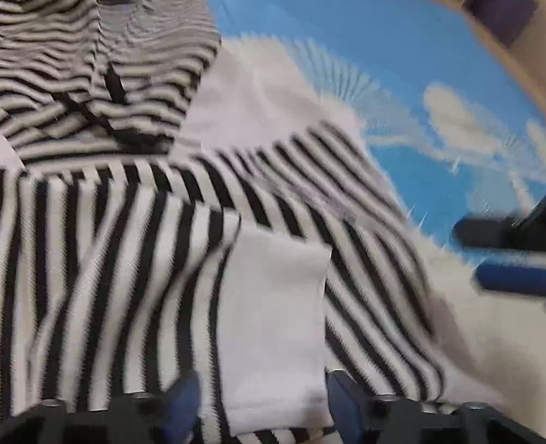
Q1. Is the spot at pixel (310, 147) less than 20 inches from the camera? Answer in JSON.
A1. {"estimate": true}

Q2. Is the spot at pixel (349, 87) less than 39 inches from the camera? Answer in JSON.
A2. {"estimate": true}

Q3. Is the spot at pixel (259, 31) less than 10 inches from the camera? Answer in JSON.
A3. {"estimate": false}

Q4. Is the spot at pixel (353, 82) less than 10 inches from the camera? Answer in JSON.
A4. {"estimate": false}

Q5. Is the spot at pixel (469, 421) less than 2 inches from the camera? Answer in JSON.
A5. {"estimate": false}

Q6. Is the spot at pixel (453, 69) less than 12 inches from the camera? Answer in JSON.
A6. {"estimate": false}

